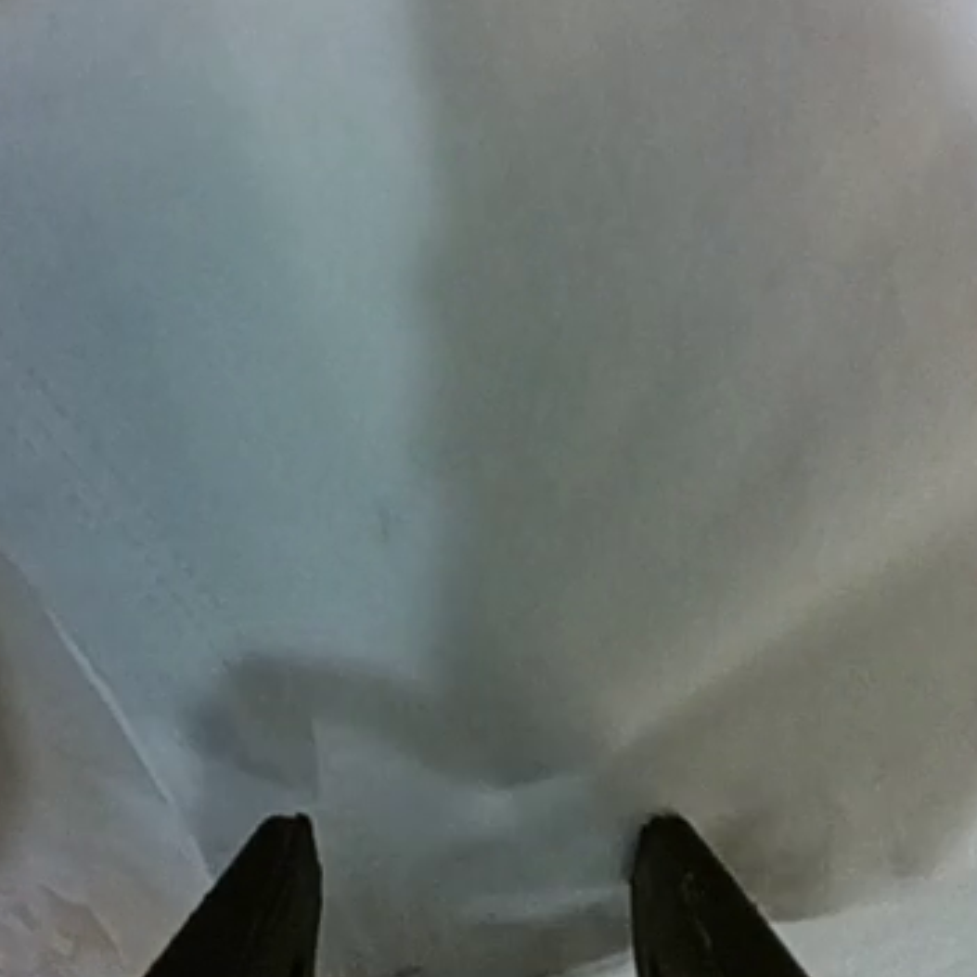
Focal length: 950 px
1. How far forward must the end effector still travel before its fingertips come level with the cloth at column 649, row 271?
0.011m
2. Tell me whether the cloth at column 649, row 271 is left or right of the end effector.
right
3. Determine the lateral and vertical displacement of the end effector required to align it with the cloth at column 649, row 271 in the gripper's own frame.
0.014m to the right; 0.062m up
